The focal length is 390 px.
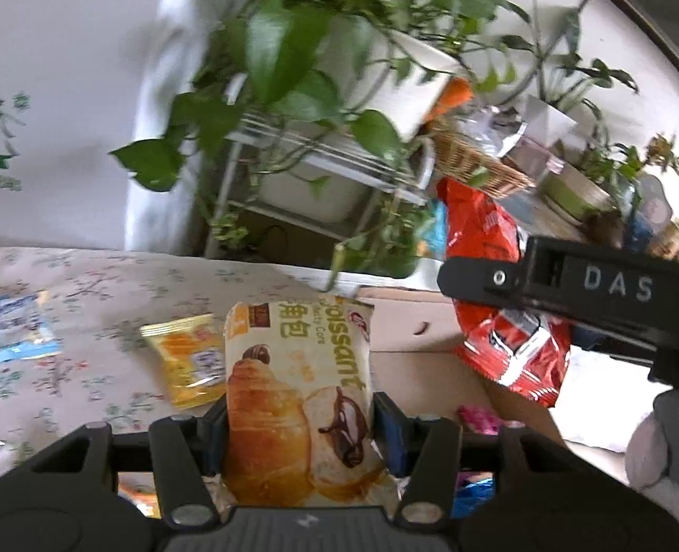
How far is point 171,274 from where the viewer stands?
0.398 metres

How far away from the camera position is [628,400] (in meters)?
0.734

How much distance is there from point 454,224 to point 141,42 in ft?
0.970

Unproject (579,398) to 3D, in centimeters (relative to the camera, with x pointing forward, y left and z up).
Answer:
(72.3, -54.3, -25.8)

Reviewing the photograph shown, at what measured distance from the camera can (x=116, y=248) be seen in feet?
1.280

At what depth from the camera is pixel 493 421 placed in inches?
13.33

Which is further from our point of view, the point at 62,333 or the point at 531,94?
the point at 531,94

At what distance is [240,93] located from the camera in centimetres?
40.1

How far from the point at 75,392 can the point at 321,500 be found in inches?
9.77

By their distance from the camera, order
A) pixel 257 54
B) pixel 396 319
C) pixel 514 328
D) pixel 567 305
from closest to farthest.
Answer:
pixel 567 305 < pixel 514 328 < pixel 257 54 < pixel 396 319

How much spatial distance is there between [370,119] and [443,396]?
0.278 m

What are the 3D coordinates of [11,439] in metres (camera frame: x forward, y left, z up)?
(0.187, 0.233, -0.113)

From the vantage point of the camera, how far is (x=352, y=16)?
28.1 cm

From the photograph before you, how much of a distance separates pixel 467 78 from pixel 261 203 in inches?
15.95

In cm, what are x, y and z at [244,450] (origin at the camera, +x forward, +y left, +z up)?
(10.4, 2.7, -5.1)

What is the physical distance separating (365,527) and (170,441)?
4.9cm

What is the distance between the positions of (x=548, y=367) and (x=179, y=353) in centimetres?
27.1

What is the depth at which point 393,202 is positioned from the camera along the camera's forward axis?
0.386 metres

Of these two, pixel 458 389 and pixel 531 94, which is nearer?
pixel 458 389

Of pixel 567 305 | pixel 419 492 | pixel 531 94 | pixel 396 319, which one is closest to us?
pixel 419 492

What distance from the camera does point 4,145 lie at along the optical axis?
0.298 meters

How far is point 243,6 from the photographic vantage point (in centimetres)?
40.9

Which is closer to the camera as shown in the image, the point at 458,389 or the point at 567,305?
the point at 567,305
